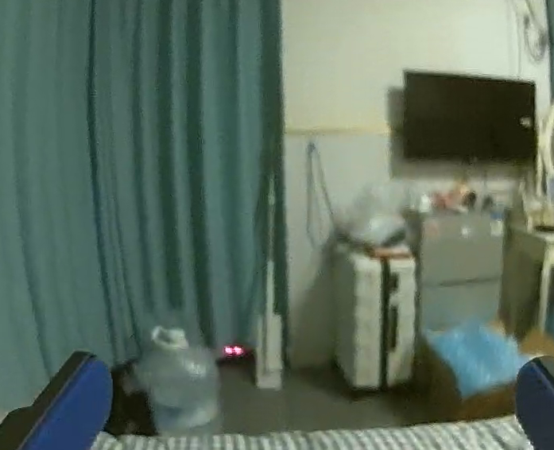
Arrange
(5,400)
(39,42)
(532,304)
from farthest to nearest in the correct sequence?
(532,304) → (39,42) → (5,400)

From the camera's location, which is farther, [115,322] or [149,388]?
[115,322]

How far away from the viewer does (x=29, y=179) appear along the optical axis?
157.6 centimetres

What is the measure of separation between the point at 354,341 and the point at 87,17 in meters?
1.946

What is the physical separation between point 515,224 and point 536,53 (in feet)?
3.058

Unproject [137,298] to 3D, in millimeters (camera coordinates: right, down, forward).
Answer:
(-699, 365, 2364)

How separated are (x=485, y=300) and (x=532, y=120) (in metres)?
0.963

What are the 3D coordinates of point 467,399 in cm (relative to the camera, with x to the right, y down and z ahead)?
(66.0, 61.5, 155.1)

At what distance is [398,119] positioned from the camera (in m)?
2.253

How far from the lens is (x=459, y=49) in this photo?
7.249 feet

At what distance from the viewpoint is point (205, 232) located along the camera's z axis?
92.09 inches

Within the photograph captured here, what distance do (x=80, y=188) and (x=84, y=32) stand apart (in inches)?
29.30

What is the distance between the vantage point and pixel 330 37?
2.212m

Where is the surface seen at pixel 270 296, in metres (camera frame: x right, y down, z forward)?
(-0.031, 0.334, 2.293)

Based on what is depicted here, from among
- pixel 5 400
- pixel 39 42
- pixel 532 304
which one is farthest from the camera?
pixel 532 304

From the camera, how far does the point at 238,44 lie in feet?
7.252

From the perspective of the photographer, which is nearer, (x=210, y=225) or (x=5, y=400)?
(x=5, y=400)

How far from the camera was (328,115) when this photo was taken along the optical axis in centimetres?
226.2

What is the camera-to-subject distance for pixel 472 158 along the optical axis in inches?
88.30

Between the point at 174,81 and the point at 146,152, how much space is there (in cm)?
36.0

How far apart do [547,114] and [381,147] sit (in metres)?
0.933

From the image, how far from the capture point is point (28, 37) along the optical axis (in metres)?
1.503
